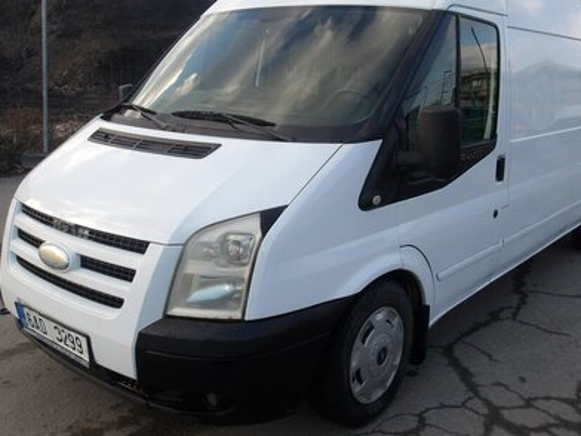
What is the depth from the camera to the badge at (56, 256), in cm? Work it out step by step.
Opposite edges: (38, 249), (70, 265)
Actual size across the line of sight ≈ 13.8 cm
Size in pixels = sqrt((70 - 38)^2 + (265 - 249)^2) = 36 px
Focal length ≈ 560 px
Distance from the camera = focal length * actual size / size in pixels = 560 * 13.8 / 36 = 214.7 cm
